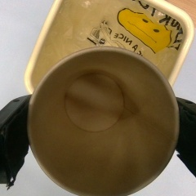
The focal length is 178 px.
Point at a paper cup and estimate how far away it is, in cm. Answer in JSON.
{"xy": [102, 122], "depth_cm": 16.1}
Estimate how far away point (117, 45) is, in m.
0.32
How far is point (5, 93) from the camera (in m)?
0.34
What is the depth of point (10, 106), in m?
0.08
